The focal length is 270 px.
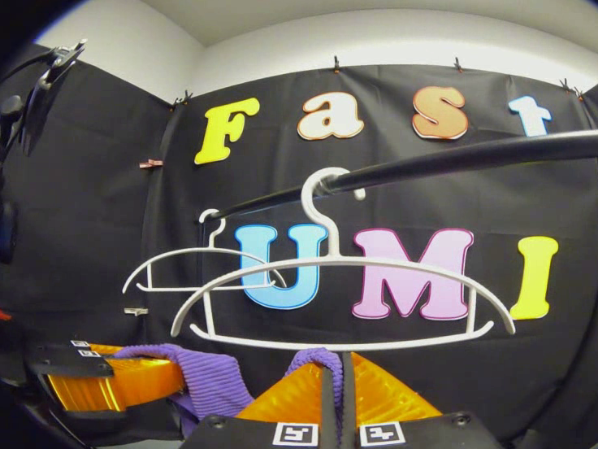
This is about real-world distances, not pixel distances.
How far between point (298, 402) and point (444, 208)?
733 millimetres

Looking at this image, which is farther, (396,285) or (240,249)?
(240,249)

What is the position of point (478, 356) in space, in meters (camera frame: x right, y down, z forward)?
(0.530, 0.458, 0.550)

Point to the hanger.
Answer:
[342, 300]

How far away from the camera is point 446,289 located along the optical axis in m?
0.626

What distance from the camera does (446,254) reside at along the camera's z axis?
0.643 metres

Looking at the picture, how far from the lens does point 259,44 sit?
1294mm

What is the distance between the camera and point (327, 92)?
34.00 inches

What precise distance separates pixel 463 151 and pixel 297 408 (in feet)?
0.597

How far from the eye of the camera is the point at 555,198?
0.527m

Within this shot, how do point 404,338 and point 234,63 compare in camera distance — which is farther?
point 234,63

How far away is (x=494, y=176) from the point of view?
24.40 inches

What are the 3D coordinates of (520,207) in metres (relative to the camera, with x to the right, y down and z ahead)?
(0.664, -0.070, 0.576)

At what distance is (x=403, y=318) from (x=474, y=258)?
0.944 ft

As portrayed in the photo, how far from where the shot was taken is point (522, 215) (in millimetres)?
570

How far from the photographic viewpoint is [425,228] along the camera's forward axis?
67.8cm

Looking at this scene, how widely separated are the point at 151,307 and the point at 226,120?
0.959 m

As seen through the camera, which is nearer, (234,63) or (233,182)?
(233,182)

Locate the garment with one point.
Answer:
[213, 379]
